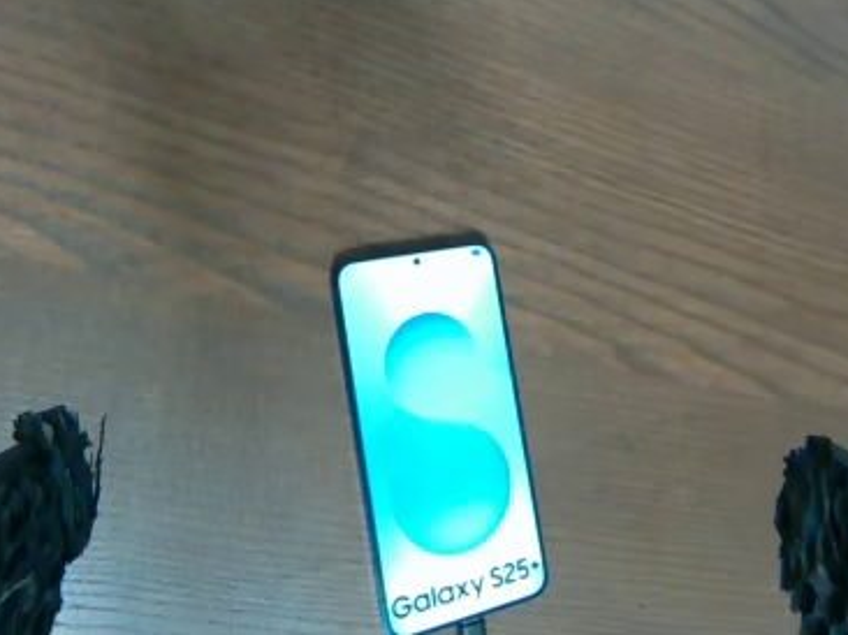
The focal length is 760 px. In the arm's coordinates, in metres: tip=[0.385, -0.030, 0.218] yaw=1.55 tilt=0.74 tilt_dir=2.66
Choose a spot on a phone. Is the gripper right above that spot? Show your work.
Phone: pixel (418, 295)
Where the gripper would land: (221, 403)
Error right in the picture ≈ 0.079 m
Error up in the picture ≈ 0.047 m
Picture right, in the arm's axes = (cos(yaw), sin(yaw)) = (cos(1.55), sin(1.55)) = (0.021, 1.000)
Picture up, in the arm's axes = (-sin(yaw), cos(yaw)) = (-1.000, 0.021)
Move = error right · picture right + error up · picture up = 0.079 · (0.021, 1.000) + 0.047 · (-1.000, 0.021) = (-0.045, 0.080) m
Goal = tip + move = (0.385, -0.030) + (-0.045, 0.080) = (0.340, 0.050) m
Length of the move = √((-0.045)² + 0.080²) = 0.092 m
Lined up (within 0.02 m)? 0.092 ≥ 0.02, so no
